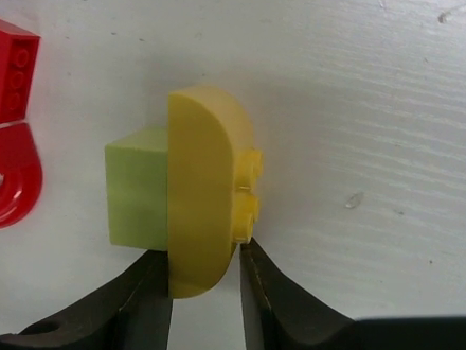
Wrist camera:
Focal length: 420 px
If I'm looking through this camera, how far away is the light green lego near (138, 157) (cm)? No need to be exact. 12
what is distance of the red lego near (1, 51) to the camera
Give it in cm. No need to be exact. 14
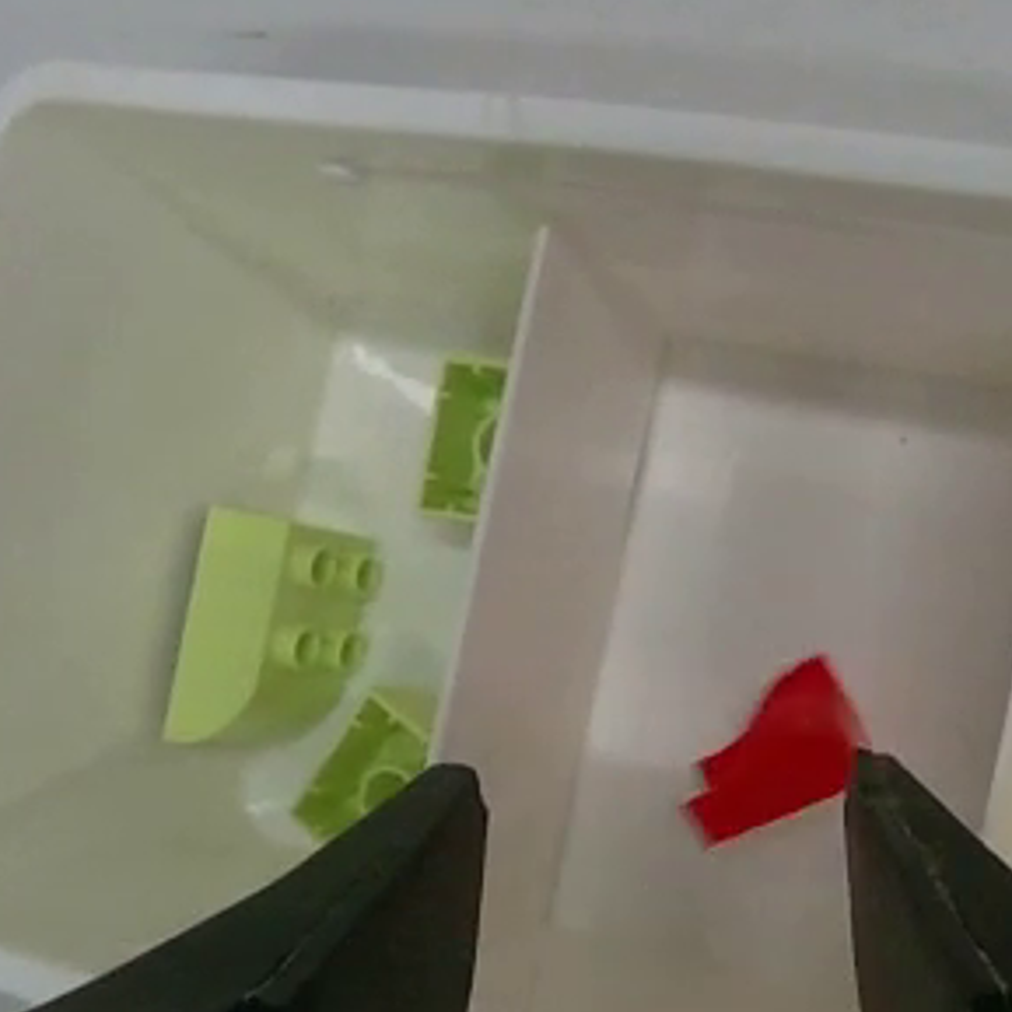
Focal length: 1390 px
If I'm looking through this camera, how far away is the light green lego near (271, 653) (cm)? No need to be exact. 27
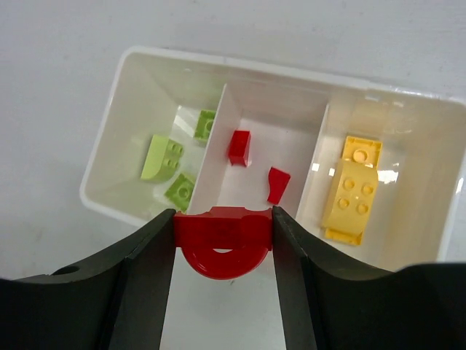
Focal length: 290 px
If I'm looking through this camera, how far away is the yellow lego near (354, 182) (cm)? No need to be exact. 24
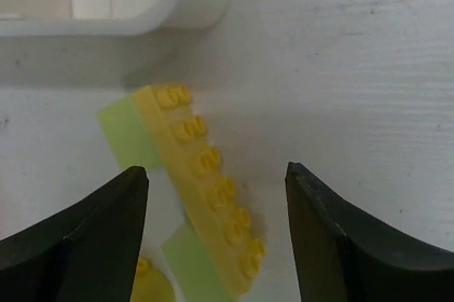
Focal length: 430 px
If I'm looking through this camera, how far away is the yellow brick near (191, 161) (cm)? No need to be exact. 18
